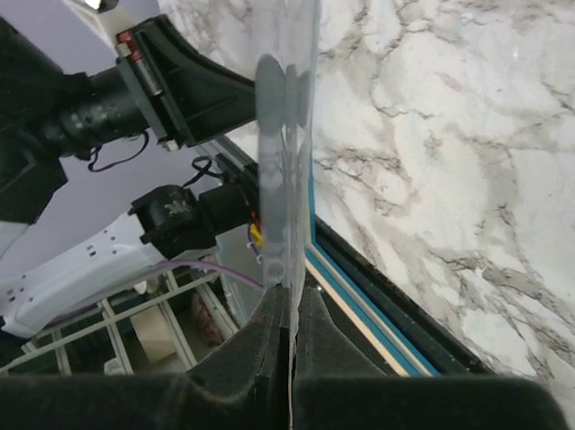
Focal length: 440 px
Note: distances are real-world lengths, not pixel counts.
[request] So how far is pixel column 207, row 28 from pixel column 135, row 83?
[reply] approximately 20.8 centimeters
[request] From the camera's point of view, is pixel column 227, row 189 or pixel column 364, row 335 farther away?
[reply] pixel column 227, row 189
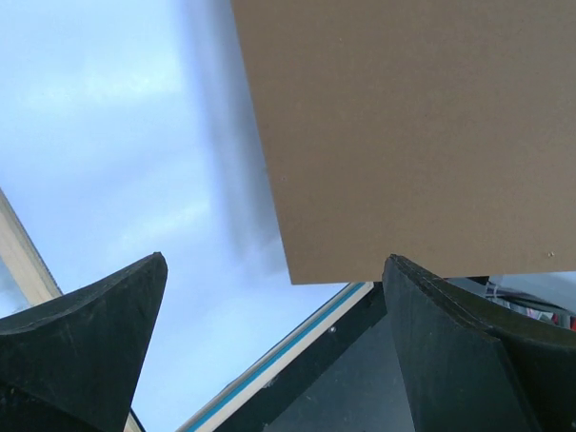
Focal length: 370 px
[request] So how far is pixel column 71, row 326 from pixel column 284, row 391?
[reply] approximately 39.9 centimeters
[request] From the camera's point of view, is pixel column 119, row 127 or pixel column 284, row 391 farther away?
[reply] pixel column 284, row 391
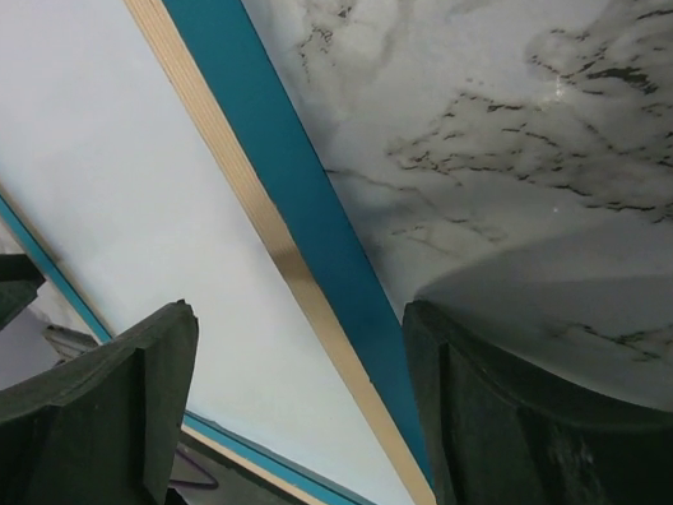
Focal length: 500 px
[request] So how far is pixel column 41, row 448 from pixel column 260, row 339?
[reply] approximately 16.3 centimeters
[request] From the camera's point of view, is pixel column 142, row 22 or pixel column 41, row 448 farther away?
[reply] pixel column 142, row 22
